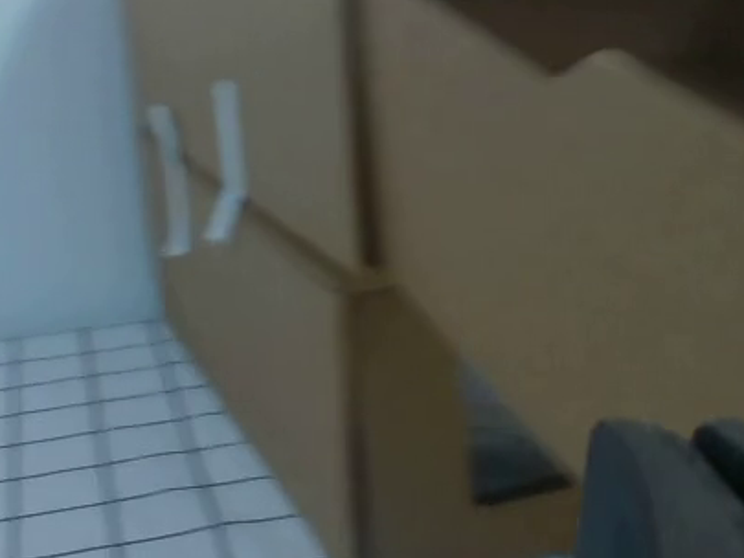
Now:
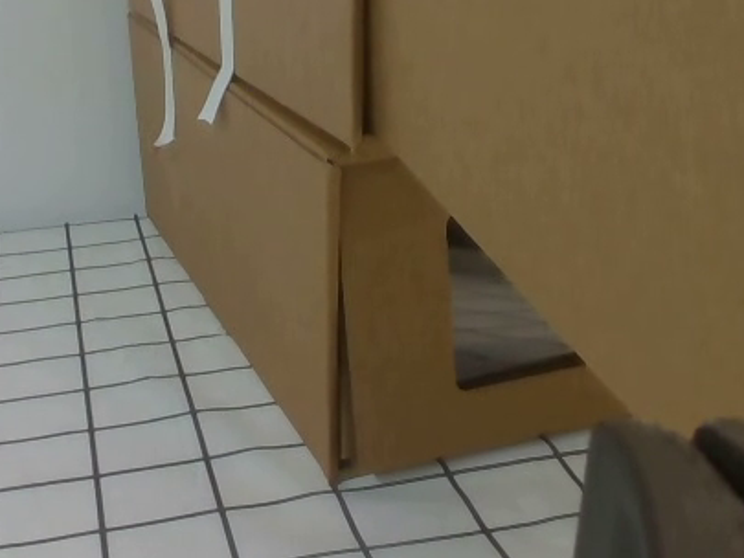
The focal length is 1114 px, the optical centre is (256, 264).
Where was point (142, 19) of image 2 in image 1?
[149, 134]
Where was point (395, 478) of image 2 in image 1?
out of view
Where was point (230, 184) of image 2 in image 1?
[250, 300]
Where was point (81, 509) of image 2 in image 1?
out of view
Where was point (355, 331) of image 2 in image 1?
[379, 451]
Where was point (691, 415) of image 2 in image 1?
out of view
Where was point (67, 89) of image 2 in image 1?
[84, 199]
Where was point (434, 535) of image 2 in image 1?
out of view
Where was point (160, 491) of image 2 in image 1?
out of view
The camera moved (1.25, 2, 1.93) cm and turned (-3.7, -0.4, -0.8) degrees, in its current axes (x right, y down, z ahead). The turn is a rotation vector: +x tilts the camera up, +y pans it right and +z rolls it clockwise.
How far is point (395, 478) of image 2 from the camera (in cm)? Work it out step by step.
In image 1: out of view, so can't triangulate
Depth by eye ≈ 43.9 cm
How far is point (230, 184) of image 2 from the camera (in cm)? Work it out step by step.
In image 1: (250, 300)
Lens distortion: small
Corrected for the turn = (250, 300) rotated by (3.7, 0.4, 0.8) degrees = (258, 228)
Parallax in y = 228 - 184 = 44 px
Pixels from centre = 228 - 264 = -36 px
Depth = (focal length · move down - pixels from centre · move ahead) / parallax = (1114 · 2 - (-36) · 1.93) / 44 = (2228 - (-69.48)) / 44 = 2297.48 / 44 = 52.2 cm
